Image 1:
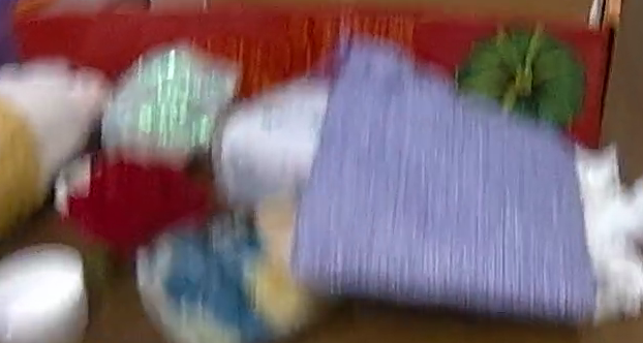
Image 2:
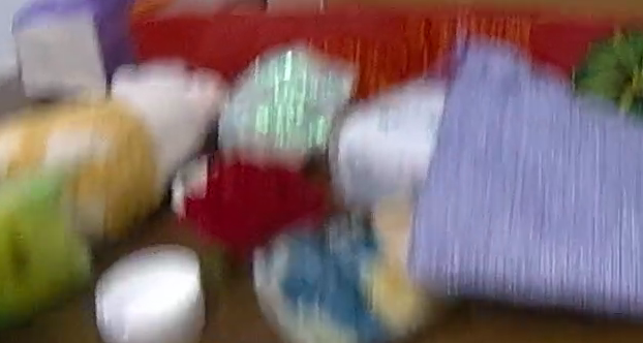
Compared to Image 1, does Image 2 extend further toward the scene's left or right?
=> Left
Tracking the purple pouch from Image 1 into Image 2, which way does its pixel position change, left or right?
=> Right
